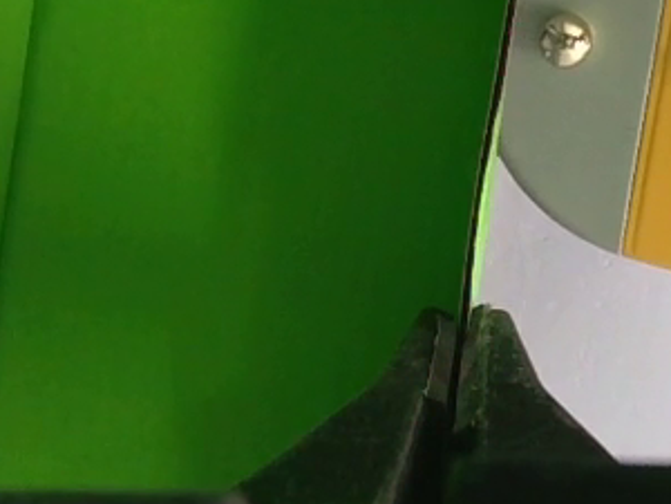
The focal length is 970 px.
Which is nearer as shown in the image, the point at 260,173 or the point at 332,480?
the point at 332,480

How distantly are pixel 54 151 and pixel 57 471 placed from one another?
52mm

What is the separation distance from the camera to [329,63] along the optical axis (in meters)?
0.15

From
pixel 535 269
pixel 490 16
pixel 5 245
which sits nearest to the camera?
pixel 490 16

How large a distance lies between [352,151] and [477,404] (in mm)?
64

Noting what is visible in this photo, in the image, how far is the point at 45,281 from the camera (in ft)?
0.54

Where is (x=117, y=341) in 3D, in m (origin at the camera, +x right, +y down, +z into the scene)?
(-0.034, 0.014, 0.163)

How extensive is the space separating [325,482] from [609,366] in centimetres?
55.5

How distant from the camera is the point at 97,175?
0.16 metres

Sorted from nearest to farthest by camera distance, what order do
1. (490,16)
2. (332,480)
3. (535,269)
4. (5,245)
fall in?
(332,480), (490,16), (5,245), (535,269)

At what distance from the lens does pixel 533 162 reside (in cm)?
43.4

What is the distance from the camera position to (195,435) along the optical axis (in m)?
0.16

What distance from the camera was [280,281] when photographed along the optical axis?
15.7cm

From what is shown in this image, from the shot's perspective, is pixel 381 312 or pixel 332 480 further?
pixel 381 312

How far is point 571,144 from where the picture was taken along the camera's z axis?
421mm

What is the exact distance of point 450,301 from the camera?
5.91 inches

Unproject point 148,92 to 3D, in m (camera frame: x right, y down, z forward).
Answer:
(-0.029, -0.025, 0.161)

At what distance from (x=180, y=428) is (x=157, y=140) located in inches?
1.82

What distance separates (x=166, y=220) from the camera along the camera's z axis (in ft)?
0.53

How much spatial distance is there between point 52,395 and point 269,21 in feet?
0.23

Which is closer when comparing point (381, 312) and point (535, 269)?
point (381, 312)

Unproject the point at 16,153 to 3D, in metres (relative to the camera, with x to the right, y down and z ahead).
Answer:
(-0.050, -0.016, 0.165)

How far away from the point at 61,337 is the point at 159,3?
0.06 m
